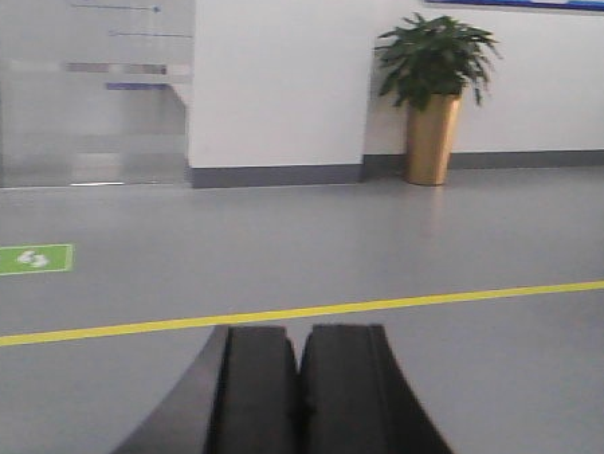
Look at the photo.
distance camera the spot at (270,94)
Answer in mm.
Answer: 3345 mm.
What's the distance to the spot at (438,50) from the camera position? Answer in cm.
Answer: 335.7 cm.
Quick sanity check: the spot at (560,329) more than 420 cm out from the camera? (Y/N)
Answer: N.
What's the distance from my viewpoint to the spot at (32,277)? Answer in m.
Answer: 2.273 m.
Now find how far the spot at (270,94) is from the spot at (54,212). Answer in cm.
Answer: 120.3 cm.
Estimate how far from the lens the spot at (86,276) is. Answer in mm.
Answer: 2313 mm.
